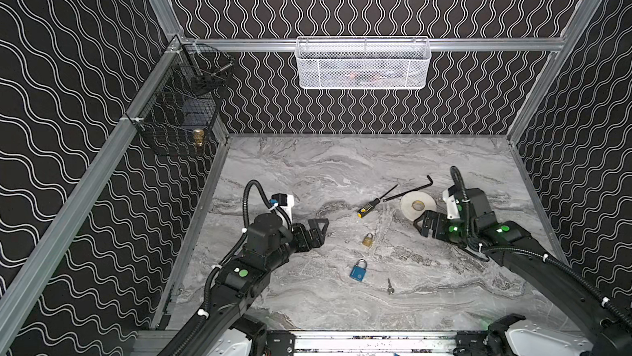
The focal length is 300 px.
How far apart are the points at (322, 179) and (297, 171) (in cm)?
10.1
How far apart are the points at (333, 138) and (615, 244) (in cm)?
91.8
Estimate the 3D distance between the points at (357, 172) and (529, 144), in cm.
66.7
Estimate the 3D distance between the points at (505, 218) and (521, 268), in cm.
49.5
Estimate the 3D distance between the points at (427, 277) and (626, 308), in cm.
49.0
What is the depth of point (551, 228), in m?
1.02
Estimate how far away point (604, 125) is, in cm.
79.9
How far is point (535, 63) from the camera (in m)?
1.01
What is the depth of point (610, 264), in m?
0.77
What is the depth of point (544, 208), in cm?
106.8
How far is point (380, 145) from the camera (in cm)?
120.2
